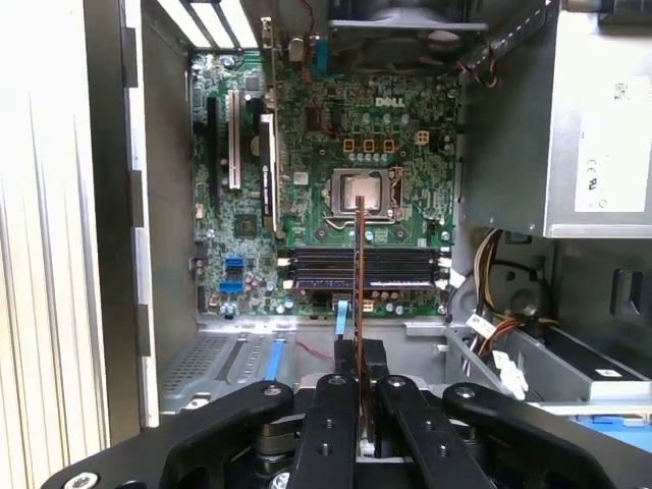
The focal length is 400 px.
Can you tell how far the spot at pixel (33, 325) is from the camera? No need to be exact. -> I'd say 40 centimetres.
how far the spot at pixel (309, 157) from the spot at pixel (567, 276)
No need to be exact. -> Around 27 centimetres, point to point.
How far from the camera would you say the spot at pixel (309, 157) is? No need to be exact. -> Somewhere near 38 centimetres.
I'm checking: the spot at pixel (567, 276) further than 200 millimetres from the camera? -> Yes
